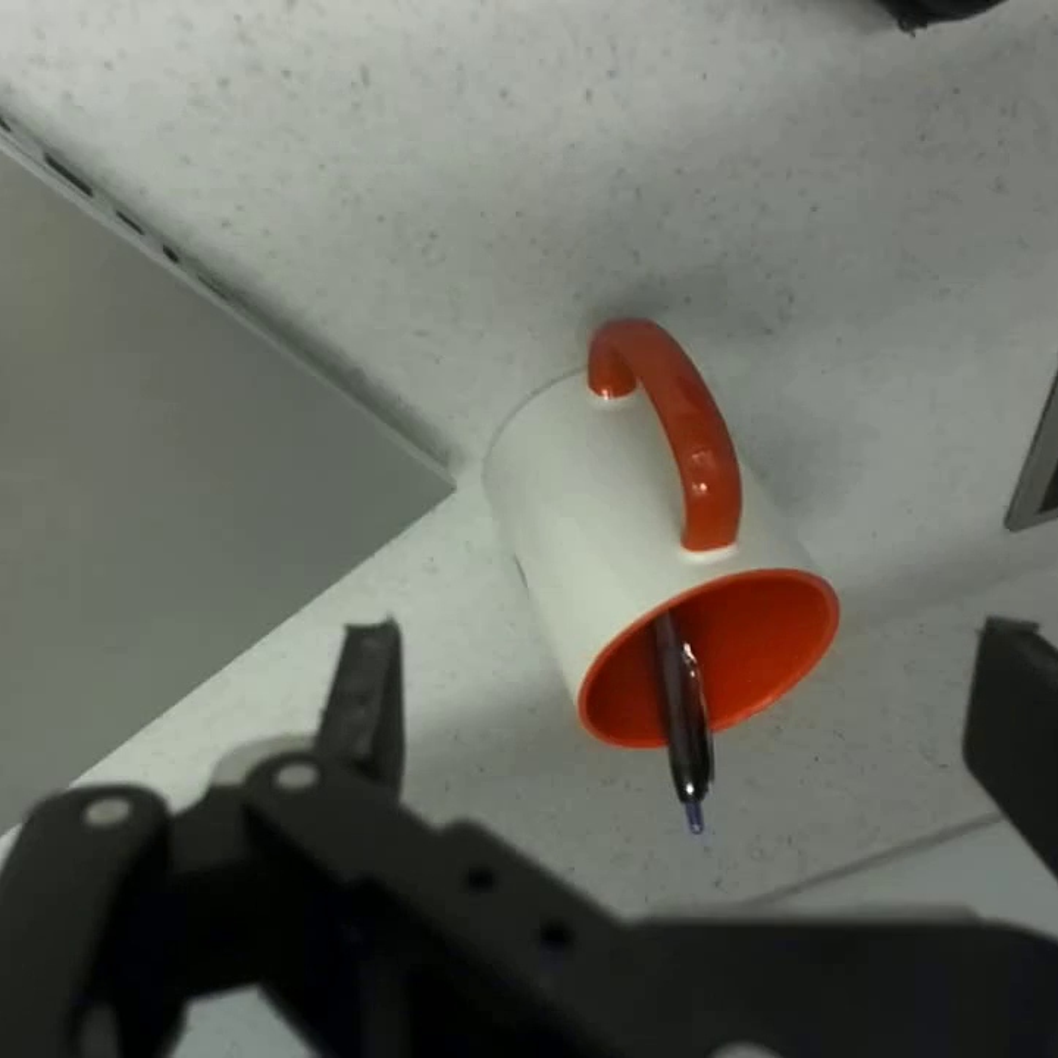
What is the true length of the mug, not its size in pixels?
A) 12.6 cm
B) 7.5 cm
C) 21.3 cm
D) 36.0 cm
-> A)
